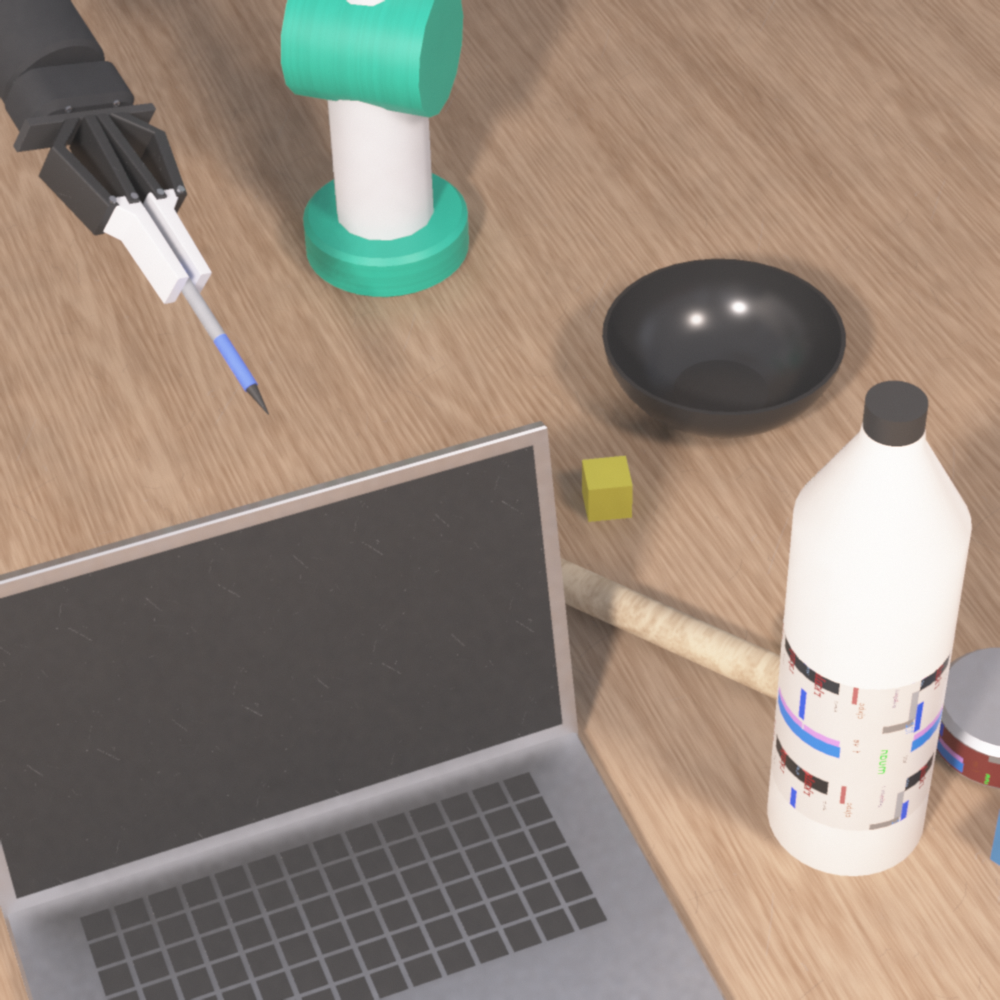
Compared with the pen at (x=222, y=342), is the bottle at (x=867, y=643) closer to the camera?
Yes.

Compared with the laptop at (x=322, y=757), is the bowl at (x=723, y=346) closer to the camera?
No.

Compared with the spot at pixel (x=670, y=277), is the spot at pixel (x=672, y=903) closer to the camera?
Yes.

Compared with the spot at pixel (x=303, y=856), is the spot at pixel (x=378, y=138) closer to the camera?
No.

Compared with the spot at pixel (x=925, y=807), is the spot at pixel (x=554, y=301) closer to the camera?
No.

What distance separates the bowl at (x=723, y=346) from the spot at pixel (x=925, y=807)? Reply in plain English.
Estimated: 43 cm.

